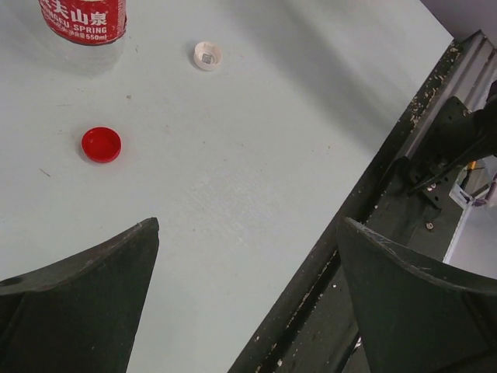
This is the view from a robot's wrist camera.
If the gripper and the white cap at (207, 56) were listed in the camera's left-to-right order, would the white cap at (207, 56) come last? No.
To pass between the smooth red cap at (101, 143) and the white cap at (207, 56) without going around either, which side of the smooth red cap at (101, 143) should the fingers skim past, left or right? Right.
